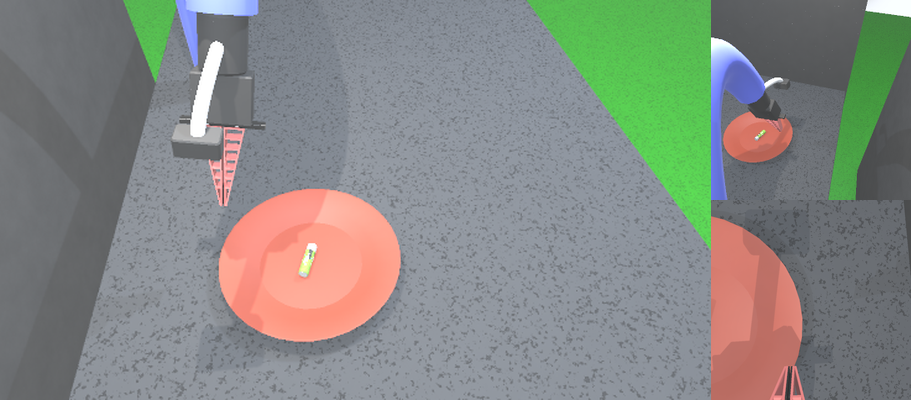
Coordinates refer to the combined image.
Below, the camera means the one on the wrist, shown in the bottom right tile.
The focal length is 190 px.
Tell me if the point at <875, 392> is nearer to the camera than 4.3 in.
Nope
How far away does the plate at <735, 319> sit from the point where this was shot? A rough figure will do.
23 cm
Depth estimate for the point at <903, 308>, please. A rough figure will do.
28 cm
